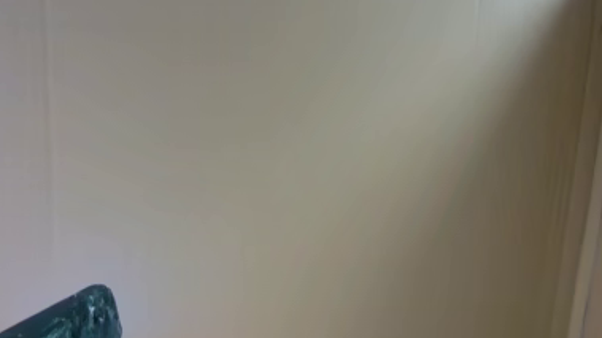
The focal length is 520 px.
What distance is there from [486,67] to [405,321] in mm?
406

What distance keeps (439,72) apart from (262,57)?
251 mm

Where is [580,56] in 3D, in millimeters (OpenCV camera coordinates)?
(432, -173, 737)

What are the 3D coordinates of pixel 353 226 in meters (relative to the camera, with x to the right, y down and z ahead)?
(0.078, 0.082, 0.755)

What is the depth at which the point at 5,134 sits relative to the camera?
0.673m

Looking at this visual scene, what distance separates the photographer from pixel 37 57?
0.655 meters

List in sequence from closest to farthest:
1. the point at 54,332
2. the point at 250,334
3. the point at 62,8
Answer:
the point at 54,332 < the point at 62,8 < the point at 250,334

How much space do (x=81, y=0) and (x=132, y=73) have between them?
10.4 cm

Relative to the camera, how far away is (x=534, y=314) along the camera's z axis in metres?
0.830

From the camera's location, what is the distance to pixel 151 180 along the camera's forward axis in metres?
0.707

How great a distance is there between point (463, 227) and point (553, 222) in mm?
159

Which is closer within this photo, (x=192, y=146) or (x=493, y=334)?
(x=192, y=146)

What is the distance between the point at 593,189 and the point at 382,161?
337 mm

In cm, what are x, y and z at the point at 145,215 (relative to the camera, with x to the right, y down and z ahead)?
(-20.1, 5.9, 71.6)

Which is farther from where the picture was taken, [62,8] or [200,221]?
[200,221]

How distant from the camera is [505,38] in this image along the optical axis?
0.718 meters

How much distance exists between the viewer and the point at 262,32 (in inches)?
26.71

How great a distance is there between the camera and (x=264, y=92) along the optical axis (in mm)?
698

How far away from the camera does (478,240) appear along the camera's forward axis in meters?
0.786

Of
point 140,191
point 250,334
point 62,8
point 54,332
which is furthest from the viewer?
point 250,334

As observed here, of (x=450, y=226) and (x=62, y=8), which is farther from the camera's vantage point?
(x=450, y=226)

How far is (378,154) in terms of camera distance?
73.7 centimetres

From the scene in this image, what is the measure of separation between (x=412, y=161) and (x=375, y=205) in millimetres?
84
